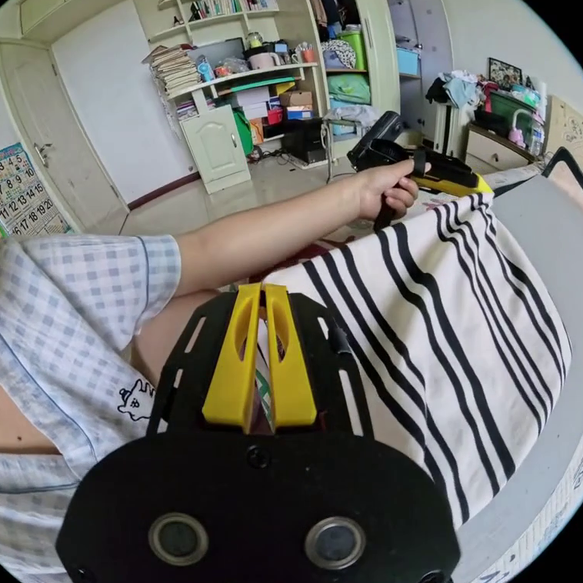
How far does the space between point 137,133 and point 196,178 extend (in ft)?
2.702

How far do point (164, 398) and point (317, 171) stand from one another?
202.8 cm

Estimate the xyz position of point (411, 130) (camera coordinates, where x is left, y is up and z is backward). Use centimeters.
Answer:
(-150.4, 188.1, -196.1)

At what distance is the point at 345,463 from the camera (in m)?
0.044

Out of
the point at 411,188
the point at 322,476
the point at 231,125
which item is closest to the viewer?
the point at 322,476

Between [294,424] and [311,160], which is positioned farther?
[311,160]

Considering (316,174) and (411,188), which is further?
(316,174)

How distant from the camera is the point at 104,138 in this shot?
1.260 m

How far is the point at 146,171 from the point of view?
68.08 inches

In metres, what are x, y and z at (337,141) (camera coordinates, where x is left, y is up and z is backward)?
(-0.477, 1.413, -1.772)

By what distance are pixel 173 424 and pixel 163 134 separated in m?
2.489

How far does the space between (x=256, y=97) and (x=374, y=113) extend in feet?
3.956

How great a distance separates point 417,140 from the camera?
2016 mm

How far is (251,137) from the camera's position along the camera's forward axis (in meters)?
1.737

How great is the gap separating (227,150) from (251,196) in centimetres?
48.8

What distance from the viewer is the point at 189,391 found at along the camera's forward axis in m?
0.061

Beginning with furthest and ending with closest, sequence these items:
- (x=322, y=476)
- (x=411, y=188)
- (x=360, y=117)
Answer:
1. (x=360, y=117)
2. (x=411, y=188)
3. (x=322, y=476)

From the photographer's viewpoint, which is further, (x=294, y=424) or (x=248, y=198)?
(x=248, y=198)

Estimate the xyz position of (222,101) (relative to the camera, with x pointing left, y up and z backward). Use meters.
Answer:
(0.521, 1.613, -1.341)

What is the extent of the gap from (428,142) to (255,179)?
2091 mm

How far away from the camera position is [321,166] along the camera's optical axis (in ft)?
5.912

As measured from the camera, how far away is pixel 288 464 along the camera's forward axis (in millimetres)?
43

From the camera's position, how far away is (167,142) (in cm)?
162.6
